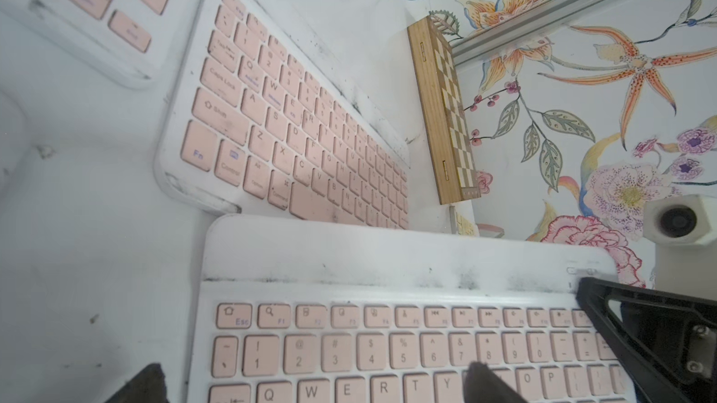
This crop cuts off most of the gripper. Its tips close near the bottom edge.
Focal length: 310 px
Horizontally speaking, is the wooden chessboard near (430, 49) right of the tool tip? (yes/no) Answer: yes
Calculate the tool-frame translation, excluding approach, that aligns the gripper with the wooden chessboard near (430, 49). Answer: right: 154 mm, up: 84 mm
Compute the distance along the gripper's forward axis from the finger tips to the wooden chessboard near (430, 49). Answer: about 396 mm
